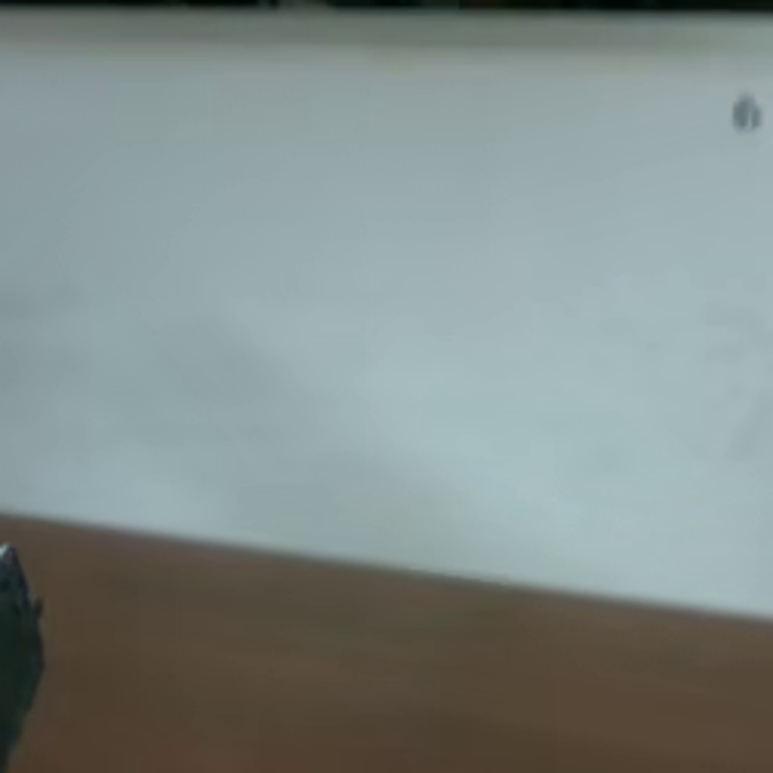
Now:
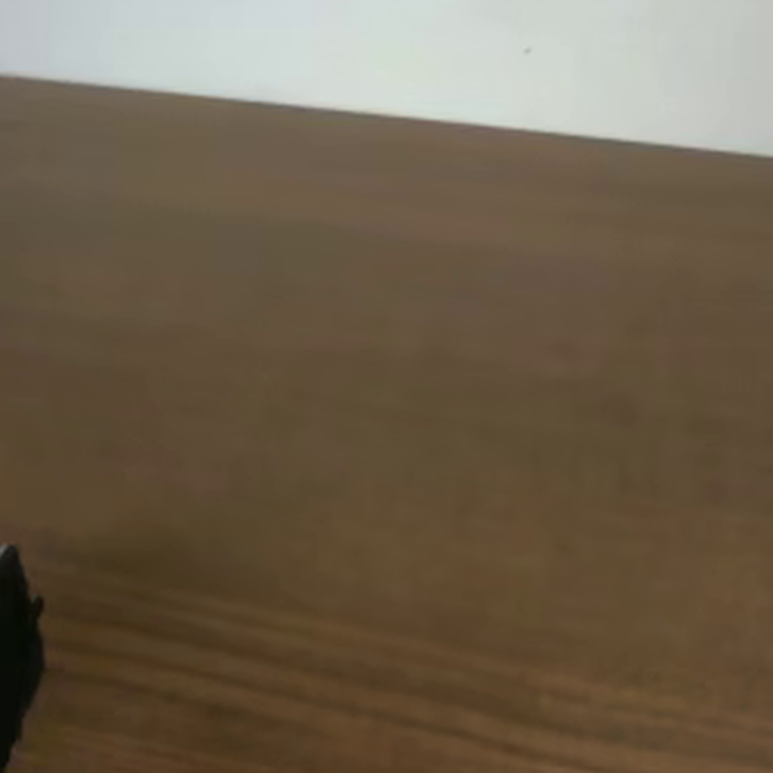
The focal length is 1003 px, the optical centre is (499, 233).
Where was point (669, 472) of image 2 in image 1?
out of view
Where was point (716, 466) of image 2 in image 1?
out of view
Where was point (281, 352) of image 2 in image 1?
out of view
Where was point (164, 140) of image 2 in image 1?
[283, 608]
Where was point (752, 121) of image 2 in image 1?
out of view
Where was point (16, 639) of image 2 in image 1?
on the gripper
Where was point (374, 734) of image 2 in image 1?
out of view
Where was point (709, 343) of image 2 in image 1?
out of view
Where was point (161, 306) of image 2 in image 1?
out of view
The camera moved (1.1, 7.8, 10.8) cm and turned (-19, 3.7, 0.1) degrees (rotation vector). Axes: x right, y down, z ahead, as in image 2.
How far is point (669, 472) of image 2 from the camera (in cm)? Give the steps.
Match in image 1: out of view, so can't triangulate
Depth by eye ≈ 36.5 cm
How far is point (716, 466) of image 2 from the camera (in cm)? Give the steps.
Match in image 1: out of view, so can't triangulate
Depth by eye ≈ 36.8 cm
